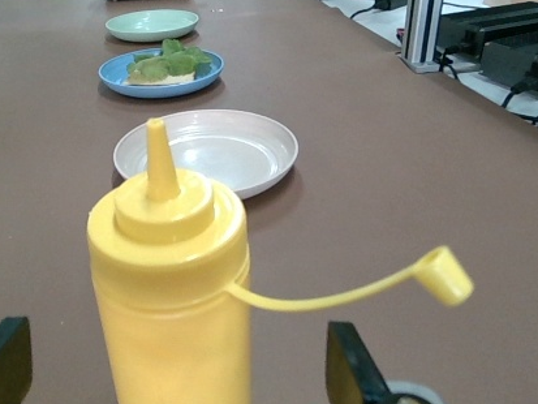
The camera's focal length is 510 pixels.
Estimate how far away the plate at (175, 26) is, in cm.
110.7
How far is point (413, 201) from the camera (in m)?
0.48
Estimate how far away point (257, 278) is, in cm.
39.4
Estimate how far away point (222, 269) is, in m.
0.18
